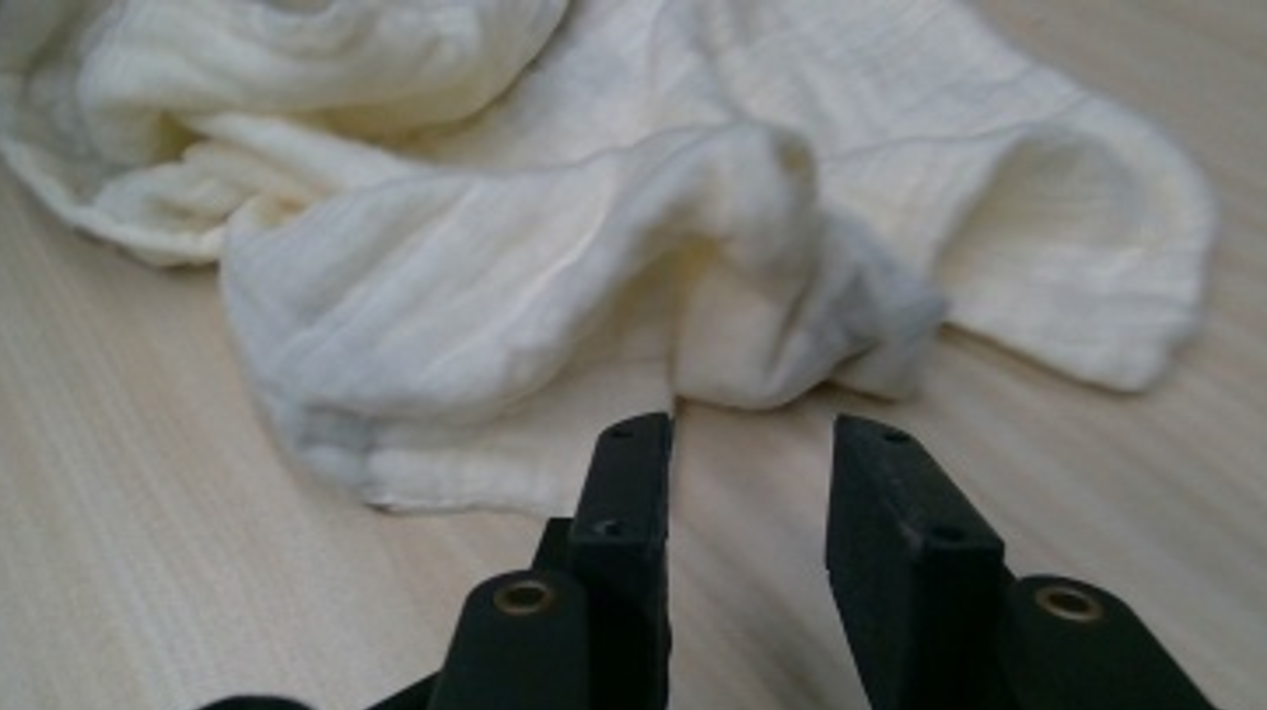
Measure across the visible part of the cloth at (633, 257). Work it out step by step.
True span ≈ 24.2 cm
Edge pixels: (141, 257), (1202, 257)
Span in the image = 1202 − 141 = 1061 px
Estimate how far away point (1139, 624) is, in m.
0.07
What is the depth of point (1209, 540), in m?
0.14
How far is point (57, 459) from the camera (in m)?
0.16
